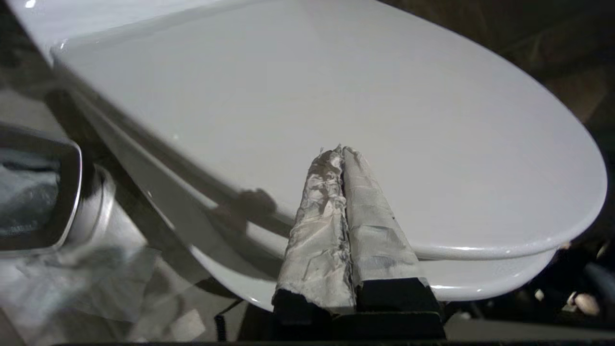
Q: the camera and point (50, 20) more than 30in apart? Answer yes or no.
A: no
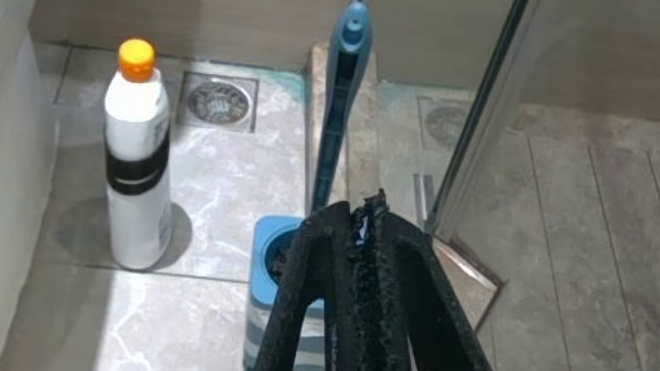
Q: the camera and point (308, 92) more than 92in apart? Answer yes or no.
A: no
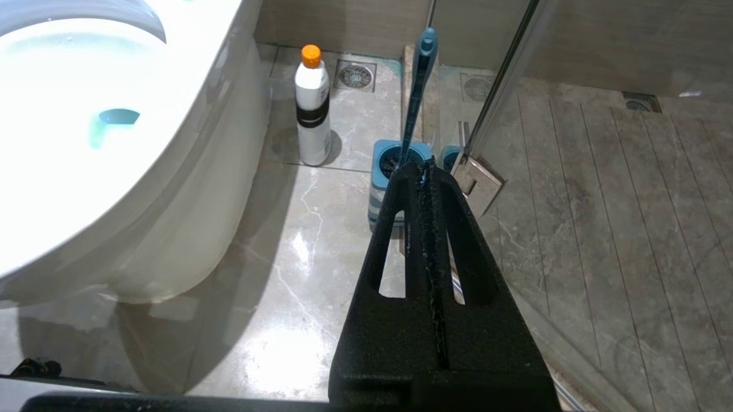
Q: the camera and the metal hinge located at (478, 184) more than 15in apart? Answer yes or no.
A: yes
